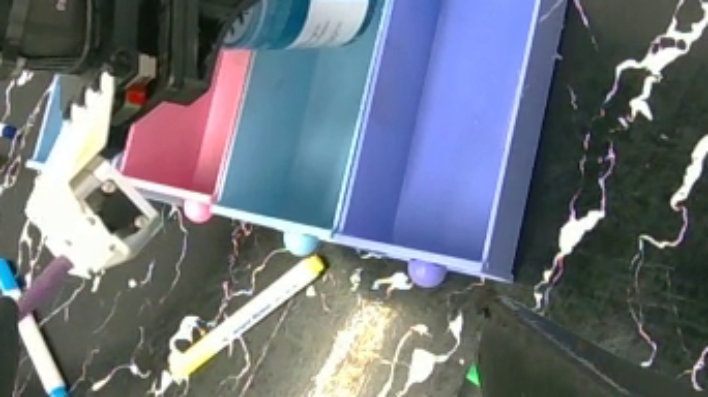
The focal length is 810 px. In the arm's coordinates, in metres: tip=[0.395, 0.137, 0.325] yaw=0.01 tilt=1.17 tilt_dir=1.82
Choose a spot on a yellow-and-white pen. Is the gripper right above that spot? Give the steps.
Yellow-and-white pen: pixel (295, 282)
Where the gripper would land: (550, 366)
Offset right in the image ≈ -0.143 m
Offset up in the image ≈ 0.054 m
Image right, in the arm's axes = (cos(yaw), sin(yaw)) = (cos(0.01), sin(0.01)) = (1.000, 0.010)
Image up, in the arm's axes = (-sin(yaw), cos(yaw)) = (-0.010, 1.000)
Move = offset right × image right + offset up × image up = -0.143 × (1.000, 0.010) + 0.054 × (-0.010, 1.000) = (-0.144, 0.053) m
New position = tip + move = (0.395, 0.137) + (-0.144, 0.053) = (0.251, 0.190) m
Length of the move = √((-0.144)² + 0.053²) = 0.153 m
Lined up (within 0.02 m)? 0.153 ≥ 0.02, so no
